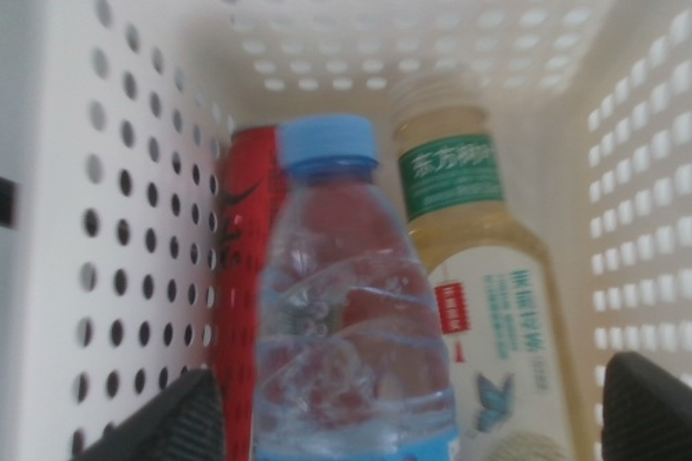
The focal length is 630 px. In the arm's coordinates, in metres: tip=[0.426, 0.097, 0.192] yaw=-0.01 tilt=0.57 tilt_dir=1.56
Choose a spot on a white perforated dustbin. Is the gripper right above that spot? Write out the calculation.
White perforated dustbin: pixel (648, 208)
Going straight down, the gripper lands at: (414, 402)
Gap right in the image ≈ 0.087 m
Gap up in the image ≈ 0.064 m
Image right, in the arm's axes = (cos(yaw), sin(yaw)) = (cos(-0.01), sin(-0.01)) = (1.000, -0.010)
Image up, in the arm's axes = (-sin(yaw), cos(yaw)) = (0.010, 1.000)
Move = gap right · image right + gap up · image up = 0.087 · (1.000, -0.010) + 0.064 · (0.010, 1.000) = (0.088, 0.063) m
New position = tip + move = (0.426, 0.097) + (0.088, 0.063) = (0.514, 0.160) m
Distance to move = √(0.088² + 0.063²) = 0.108 m
Lined up (within 0.02 m)? 0.108 ≥ 0.02, so no
